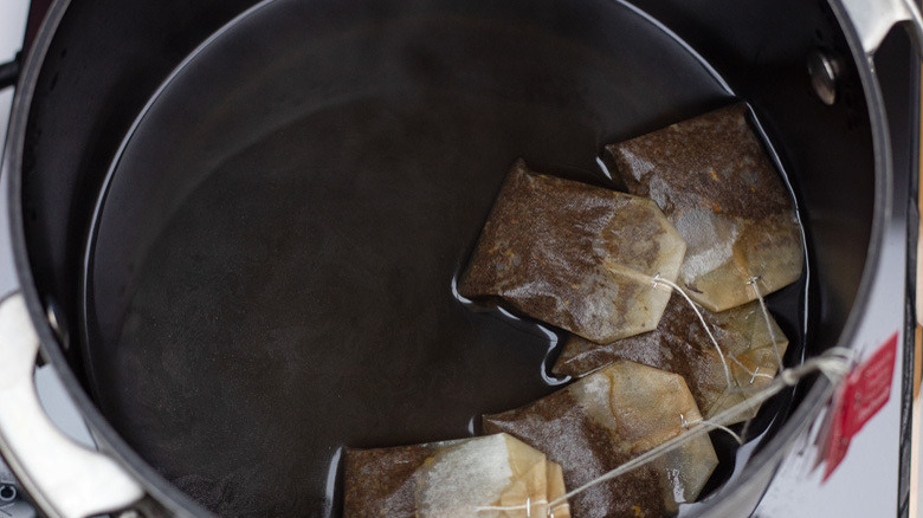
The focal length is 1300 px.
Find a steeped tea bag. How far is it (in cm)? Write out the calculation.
Position in the image: (694, 354)
Edges: (561, 351), (783, 354)
Apparent size = √((783 − 561)² + (354 − 351)²) = 222 px
True size ≈ 5.8 cm
Distance = focal length × true size / apparent size = 1300 × 5.8 / 222 = 34.0 cm
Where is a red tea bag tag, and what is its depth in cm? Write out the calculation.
Position in the image: (859, 401)
Edges: (824, 479), (896, 332)
Apparent size = √((896 − 824)² + (479 − 332)²) = 164 px
True size ≈ 3.8 cm
Distance = focal length × true size / apparent size = 1300 × 3.8 / 164 = 30.1 cm
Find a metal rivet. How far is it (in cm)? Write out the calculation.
Position in the image: (824, 76)
Edges: (819, 50), (828, 105)
Apparent size = √((828 − 819)² + (105 − 50)²) = 56 px
True size ≈ 1.5 cm
Distance = focal length × true size / apparent size = 1300 × 1.5 / 56 = 34.8 cm
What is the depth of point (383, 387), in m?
0.341
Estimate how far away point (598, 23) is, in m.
0.391
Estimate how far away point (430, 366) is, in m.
0.342
